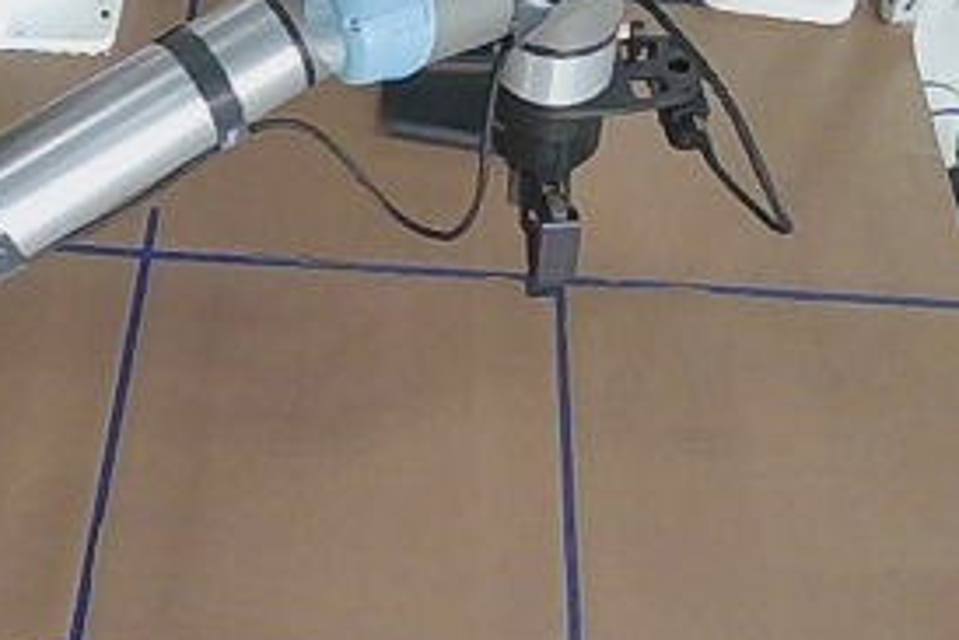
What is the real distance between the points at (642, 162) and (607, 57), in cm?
55.3
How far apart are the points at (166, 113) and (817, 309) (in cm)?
71.9
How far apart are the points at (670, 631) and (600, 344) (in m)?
0.276
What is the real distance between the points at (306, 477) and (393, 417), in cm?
9.8
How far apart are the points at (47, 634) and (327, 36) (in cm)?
56.1
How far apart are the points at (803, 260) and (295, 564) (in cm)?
58.5
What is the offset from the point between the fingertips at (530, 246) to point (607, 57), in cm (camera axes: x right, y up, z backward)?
1.8, 10.8, 17.3
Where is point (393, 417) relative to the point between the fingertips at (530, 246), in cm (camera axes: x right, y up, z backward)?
-9.1, -14.5, -18.7
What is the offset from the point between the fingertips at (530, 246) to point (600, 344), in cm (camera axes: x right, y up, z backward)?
10.3, -8.1, -23.1
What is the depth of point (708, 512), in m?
1.097
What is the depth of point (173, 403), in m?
1.159
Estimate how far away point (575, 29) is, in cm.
75.9
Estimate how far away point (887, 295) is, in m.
1.225
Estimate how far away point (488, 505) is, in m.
1.101
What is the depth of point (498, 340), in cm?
119.7
